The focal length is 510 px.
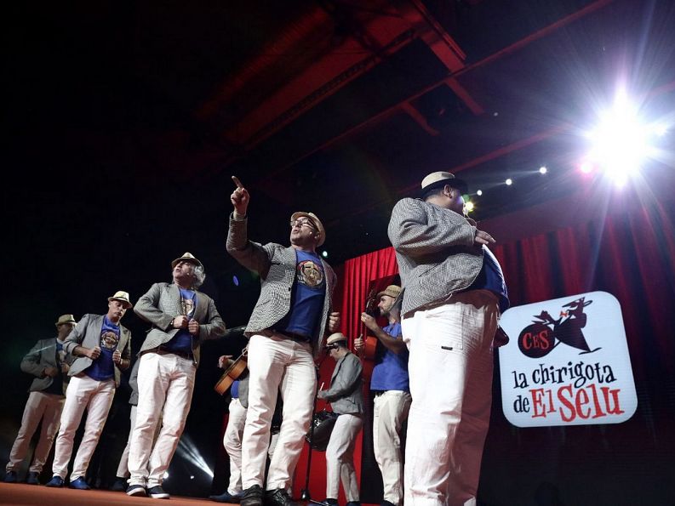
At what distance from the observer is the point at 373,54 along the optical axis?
5.52 meters

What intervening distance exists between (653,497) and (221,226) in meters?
6.43

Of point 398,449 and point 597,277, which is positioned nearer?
point 398,449

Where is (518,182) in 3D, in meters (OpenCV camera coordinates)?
(2.11, -0.82, 5.94)

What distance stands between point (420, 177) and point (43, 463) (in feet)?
17.6

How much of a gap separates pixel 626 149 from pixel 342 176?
11.4 ft

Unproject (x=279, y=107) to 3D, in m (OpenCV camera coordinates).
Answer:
(-0.76, -1.91, 6.63)

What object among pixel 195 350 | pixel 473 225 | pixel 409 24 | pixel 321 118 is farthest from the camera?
pixel 321 118

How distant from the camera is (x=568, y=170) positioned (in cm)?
567

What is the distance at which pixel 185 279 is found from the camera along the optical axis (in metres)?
4.19

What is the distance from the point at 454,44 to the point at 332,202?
305 cm

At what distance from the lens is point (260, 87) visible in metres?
6.44

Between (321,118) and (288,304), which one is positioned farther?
(321,118)

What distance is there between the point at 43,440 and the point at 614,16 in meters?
7.14

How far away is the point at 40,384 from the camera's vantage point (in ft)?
18.6

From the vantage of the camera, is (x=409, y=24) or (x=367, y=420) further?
(x=367, y=420)

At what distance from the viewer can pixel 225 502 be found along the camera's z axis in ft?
12.9

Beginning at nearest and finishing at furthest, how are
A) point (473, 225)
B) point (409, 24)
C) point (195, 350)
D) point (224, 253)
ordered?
1. point (473, 225)
2. point (195, 350)
3. point (409, 24)
4. point (224, 253)

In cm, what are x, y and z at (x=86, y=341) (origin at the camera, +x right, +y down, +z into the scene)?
(-235, 83, 470)

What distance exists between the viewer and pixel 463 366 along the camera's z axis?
74.6 inches

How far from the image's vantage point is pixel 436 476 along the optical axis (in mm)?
1763

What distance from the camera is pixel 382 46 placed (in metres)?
5.52

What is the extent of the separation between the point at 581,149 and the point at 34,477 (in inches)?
261
